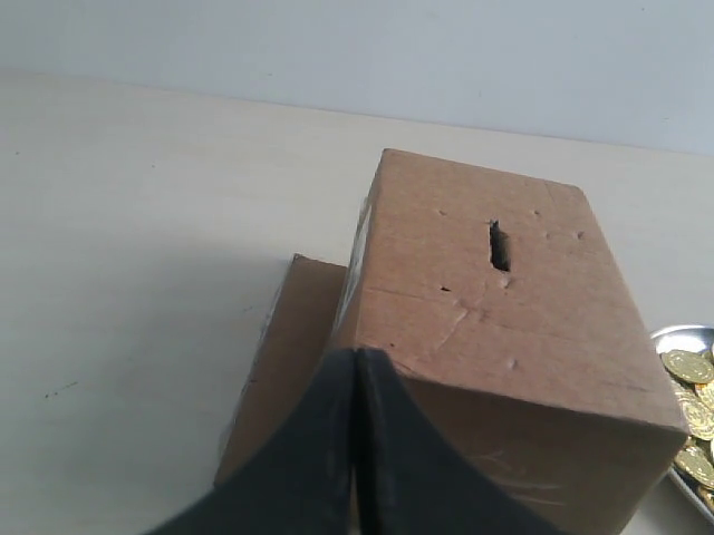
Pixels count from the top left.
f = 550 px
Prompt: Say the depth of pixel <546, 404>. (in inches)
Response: Its depth is about 8.0 inches.

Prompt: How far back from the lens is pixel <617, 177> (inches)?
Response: I'd say 24.7 inches.

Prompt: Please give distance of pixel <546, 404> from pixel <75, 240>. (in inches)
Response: My estimate is 13.5 inches.

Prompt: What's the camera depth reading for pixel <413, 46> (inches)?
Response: Somewhere near 24.3 inches.

